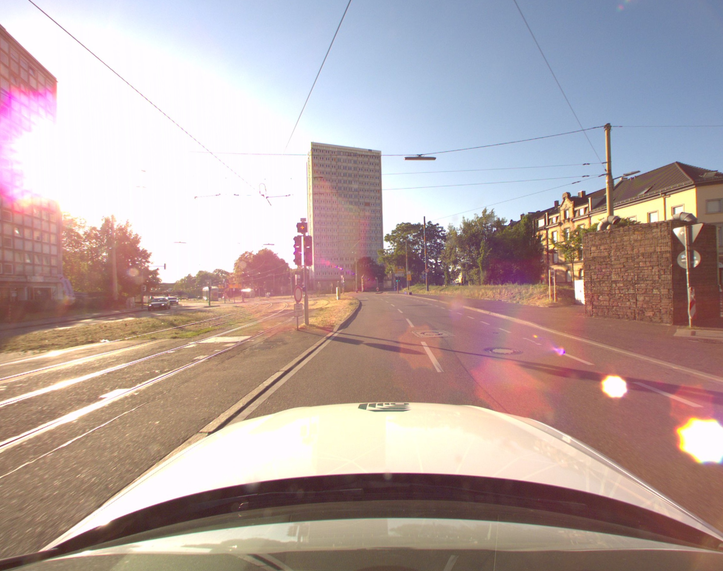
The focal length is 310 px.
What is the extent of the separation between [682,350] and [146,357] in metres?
11.9

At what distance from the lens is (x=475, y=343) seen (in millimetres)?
7929

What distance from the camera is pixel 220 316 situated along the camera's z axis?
20.4m

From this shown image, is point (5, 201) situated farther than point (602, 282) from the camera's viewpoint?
Yes

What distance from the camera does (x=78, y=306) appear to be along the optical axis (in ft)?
119

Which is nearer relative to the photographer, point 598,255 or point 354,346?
point 354,346

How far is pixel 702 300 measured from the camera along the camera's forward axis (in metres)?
10.6

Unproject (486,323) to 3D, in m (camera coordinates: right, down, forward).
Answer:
(4.93, 1.47, 11.88)

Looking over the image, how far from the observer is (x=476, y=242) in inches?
1693

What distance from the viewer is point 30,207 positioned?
133 feet

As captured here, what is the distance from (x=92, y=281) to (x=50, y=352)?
63.6m

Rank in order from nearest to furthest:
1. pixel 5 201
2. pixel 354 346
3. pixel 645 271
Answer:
pixel 354 346
pixel 645 271
pixel 5 201

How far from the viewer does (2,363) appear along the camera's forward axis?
7.80 meters

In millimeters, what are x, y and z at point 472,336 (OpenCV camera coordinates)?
(3290, 1489, 8959)

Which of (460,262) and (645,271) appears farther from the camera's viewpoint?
(460,262)

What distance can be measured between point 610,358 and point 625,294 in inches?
285

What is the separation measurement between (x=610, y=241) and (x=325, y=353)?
1184cm

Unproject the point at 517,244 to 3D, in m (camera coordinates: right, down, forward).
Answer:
(23.13, -5.87, 44.33)

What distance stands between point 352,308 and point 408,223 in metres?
57.5

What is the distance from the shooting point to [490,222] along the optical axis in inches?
1829

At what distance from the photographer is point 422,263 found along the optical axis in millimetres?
76003

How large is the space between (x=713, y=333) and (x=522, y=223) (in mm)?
36112

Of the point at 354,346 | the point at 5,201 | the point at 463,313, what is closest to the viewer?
the point at 354,346
